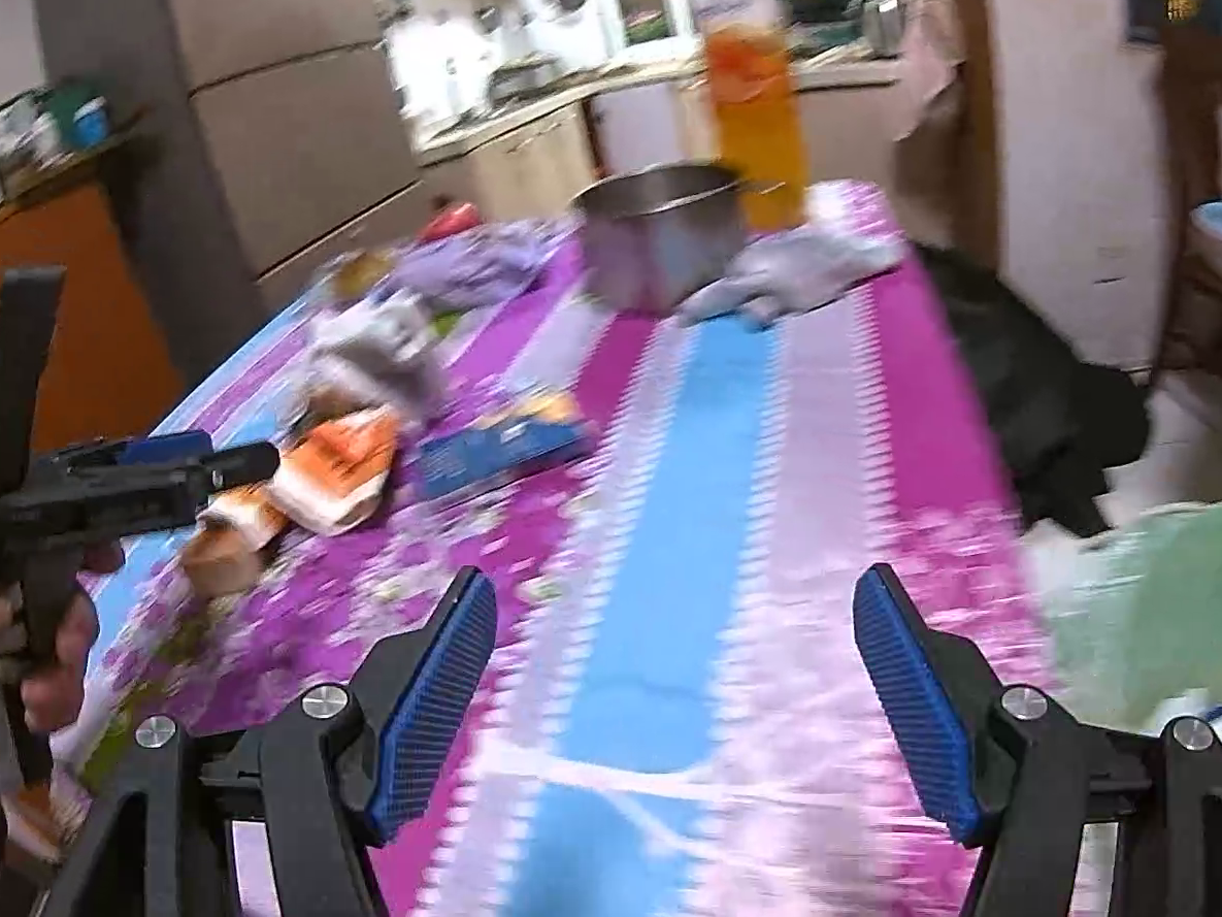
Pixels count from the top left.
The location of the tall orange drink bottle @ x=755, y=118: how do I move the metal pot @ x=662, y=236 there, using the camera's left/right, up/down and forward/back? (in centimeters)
8.1 cm right / 14.1 cm up / 8.7 cm forward.

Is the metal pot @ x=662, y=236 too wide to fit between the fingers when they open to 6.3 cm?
Yes.

